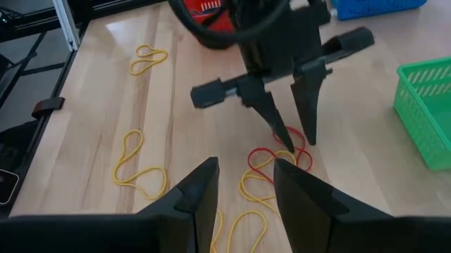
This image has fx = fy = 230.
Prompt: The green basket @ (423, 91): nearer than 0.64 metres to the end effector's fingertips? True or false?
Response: True.

